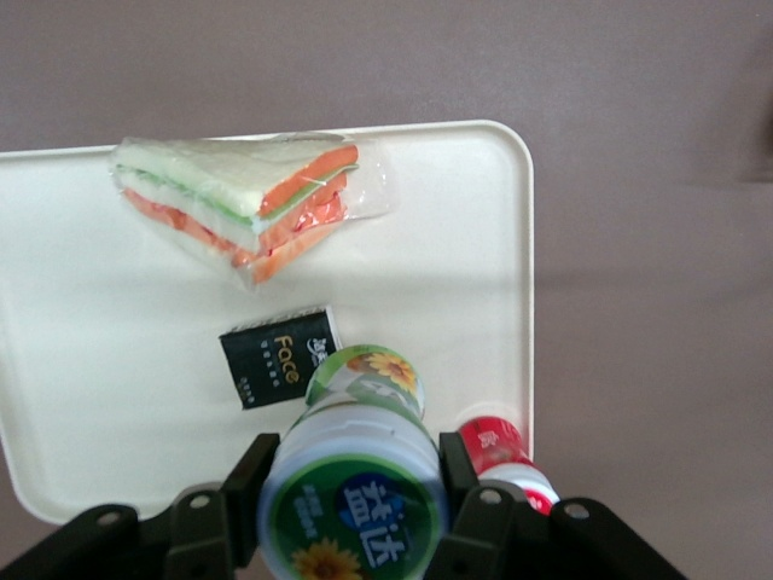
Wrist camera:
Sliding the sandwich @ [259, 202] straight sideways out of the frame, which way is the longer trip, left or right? right
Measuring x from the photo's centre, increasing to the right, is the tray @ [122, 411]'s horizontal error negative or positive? negative
